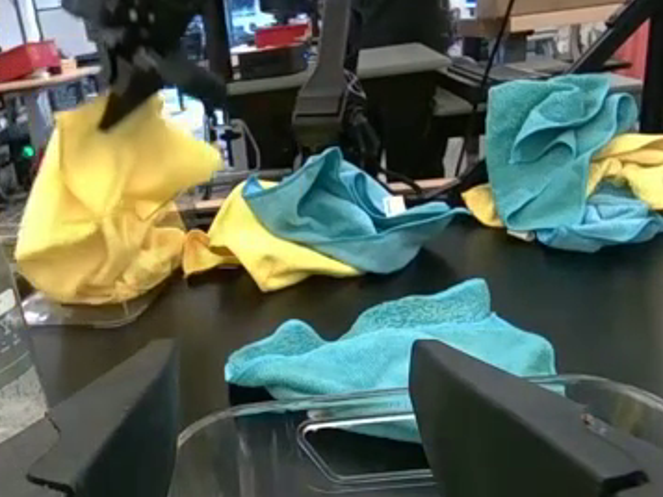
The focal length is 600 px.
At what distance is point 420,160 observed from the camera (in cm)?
118.1

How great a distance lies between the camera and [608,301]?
1.672 feet

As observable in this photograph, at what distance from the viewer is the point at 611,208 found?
2.047 feet

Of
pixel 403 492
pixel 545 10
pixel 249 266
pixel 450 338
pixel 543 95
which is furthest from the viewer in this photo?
pixel 545 10

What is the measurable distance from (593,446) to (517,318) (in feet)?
1.439

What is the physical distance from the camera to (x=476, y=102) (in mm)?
1116

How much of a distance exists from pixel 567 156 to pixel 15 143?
4811 mm

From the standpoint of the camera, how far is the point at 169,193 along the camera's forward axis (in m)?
0.571

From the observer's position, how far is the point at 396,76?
113.0 cm

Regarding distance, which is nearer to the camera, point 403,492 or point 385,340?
point 403,492

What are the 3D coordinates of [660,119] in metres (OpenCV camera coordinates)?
(0.357, -0.141, 0.724)

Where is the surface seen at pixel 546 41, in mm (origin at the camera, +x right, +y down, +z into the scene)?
(695, -678, 2118)

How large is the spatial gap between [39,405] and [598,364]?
36.2cm

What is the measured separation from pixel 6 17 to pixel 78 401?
5879 mm

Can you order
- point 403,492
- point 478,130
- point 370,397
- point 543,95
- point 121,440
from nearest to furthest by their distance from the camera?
1. point 121,440
2. point 403,492
3. point 370,397
4. point 543,95
5. point 478,130

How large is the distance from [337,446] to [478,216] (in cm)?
40.5

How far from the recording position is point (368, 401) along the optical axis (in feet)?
1.212

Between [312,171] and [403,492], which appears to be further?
[312,171]

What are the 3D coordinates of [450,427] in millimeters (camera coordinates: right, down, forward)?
(18, 27, 93)

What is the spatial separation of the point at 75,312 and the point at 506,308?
389 millimetres

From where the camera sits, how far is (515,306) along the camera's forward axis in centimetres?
51.0

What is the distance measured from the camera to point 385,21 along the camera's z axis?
1284 millimetres

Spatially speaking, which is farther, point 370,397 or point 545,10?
point 545,10
